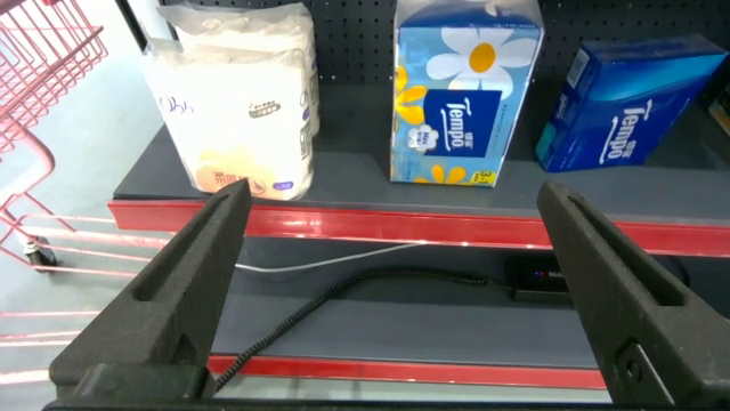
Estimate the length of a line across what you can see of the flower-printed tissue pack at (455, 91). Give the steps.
True size: about 13.2 cm
Endpoints: (395, 90), (525, 93)
Apparent size = sqrt((525 - 395)^2 + (93 - 90)^2) = 130 px
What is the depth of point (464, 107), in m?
0.395
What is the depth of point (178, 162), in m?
0.521
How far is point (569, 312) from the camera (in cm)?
78.5
